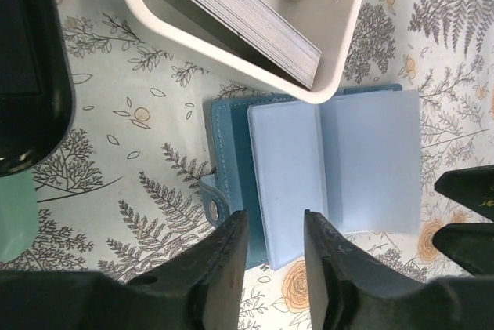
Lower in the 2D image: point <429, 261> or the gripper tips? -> point <429, 261>
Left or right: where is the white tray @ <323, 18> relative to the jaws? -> right
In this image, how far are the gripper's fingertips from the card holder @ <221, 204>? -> 34 mm
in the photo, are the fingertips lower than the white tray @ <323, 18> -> yes
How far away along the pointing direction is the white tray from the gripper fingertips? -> 96 mm
